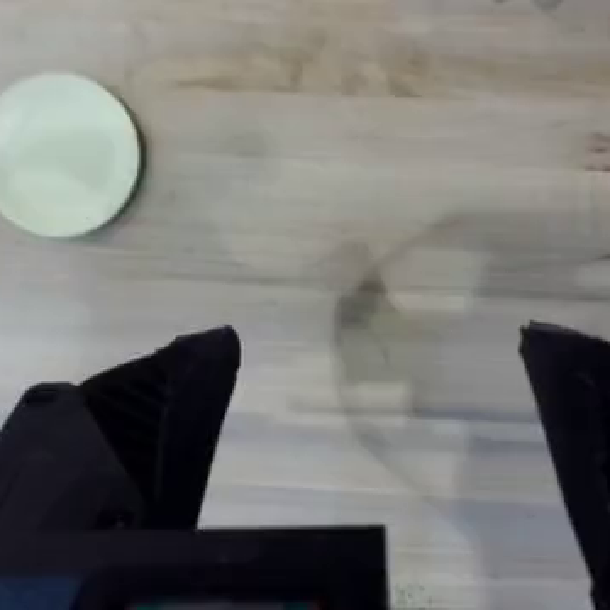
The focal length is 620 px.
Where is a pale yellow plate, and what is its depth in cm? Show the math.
Location: (58, 153)
Edges: (60, 73), (60, 238)
Span in the image = 238 − 73 = 165 px
True span ≈ 11.5 cm
Depth = focal length × true span / span in the image = 620 × 11.5 / 165 = 43.2 cm
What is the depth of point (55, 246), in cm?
43.9
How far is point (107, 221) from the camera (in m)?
0.43
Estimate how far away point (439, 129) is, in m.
0.42
